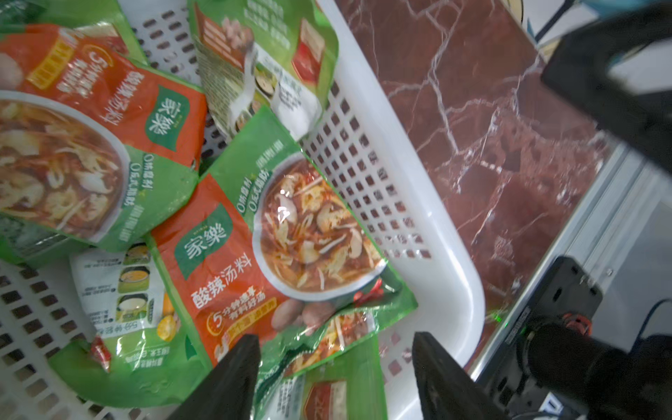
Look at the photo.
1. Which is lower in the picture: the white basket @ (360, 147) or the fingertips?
The fingertips
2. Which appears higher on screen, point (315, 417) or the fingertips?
The fingertips
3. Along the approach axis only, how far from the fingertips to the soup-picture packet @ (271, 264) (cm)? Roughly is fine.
6 cm
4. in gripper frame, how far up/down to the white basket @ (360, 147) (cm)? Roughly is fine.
Up: 5 cm
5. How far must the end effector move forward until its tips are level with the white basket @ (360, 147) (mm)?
79 mm
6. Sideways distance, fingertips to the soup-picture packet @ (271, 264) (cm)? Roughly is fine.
Left: 4 cm
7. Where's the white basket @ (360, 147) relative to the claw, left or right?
Right
